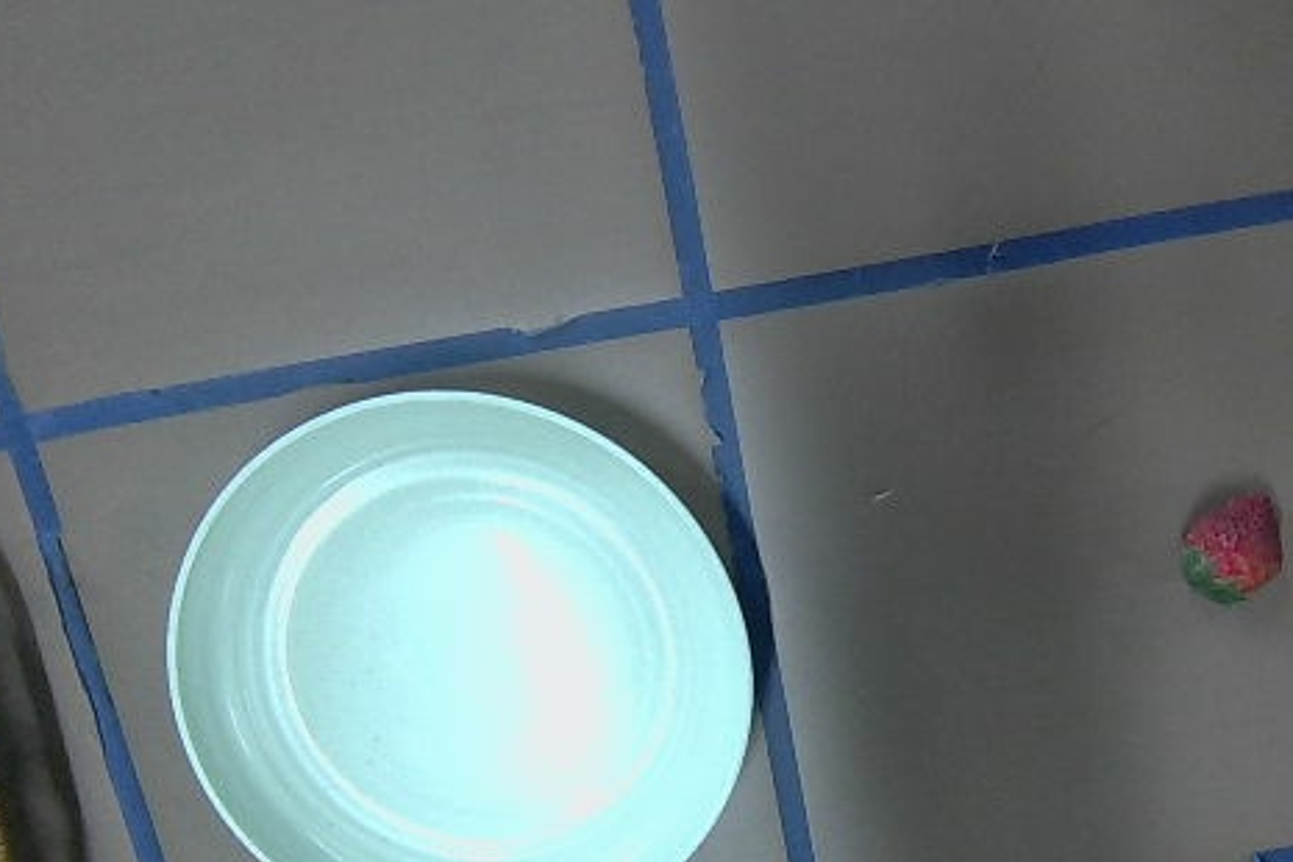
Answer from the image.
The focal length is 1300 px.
the red strawberry located at <1233, 557> span across: 0.031 m.
range to the red strawberry located at <1233, 557>: 0.430 m.
